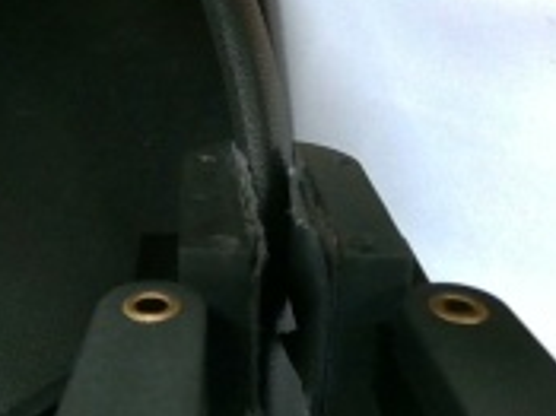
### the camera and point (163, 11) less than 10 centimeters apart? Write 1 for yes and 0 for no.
0

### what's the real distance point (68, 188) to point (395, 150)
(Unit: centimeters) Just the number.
7.9

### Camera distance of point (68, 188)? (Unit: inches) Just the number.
6.0

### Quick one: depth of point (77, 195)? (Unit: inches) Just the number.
6.0

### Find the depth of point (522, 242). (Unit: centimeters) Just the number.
16.0

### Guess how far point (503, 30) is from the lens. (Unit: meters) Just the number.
0.195

